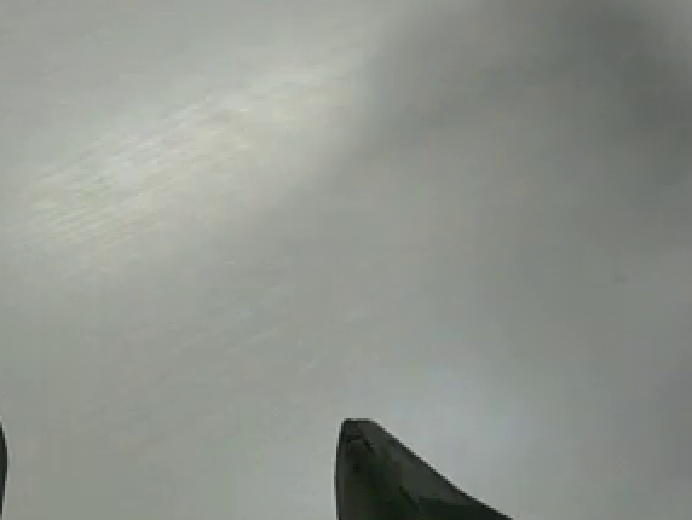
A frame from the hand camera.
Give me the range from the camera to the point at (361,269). I'd say 393 mm.
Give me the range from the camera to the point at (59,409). I'd say 332 mm.
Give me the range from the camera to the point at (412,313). I'd say 403 mm.
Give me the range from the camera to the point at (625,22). I'd say 460 mm.
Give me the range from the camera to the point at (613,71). I'd say 456 mm.
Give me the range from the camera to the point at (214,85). I'd say 364 mm.
